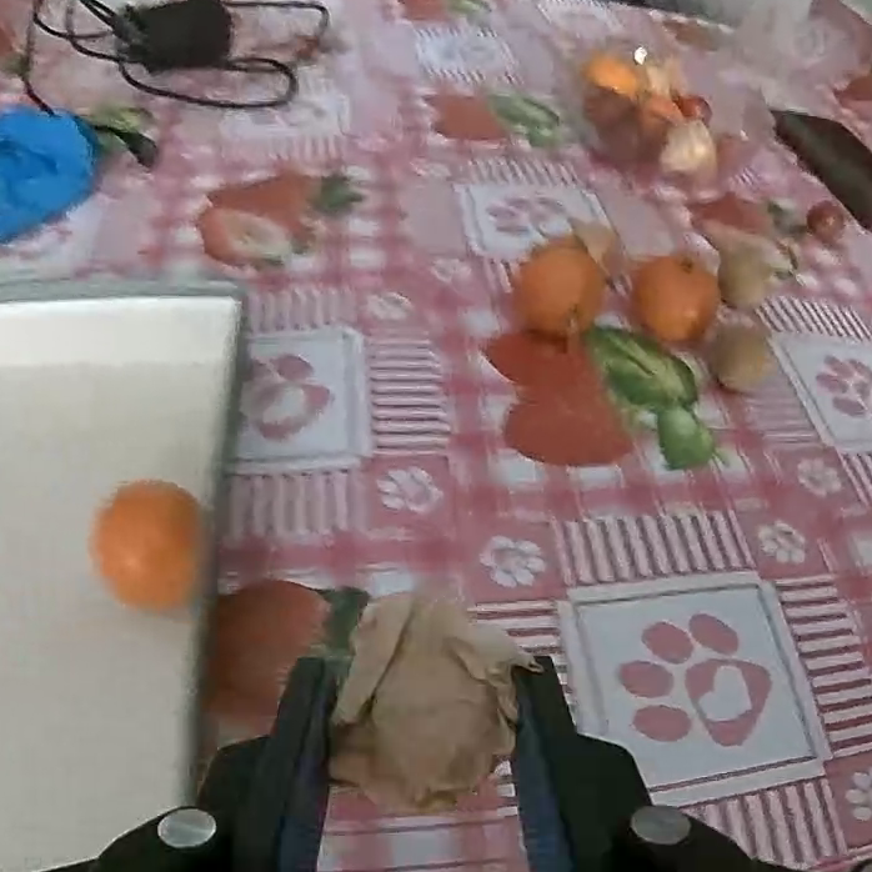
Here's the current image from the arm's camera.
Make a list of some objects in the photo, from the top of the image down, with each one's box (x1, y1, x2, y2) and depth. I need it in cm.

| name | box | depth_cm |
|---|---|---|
| orange fruit | [582, 52, 643, 100] | 38.9 |
| orange fruit | [513, 239, 606, 340] | 28.1 |
| orange fruit | [632, 252, 721, 345] | 29.0 |
| orange fruit | [90, 480, 202, 612] | 19.4 |

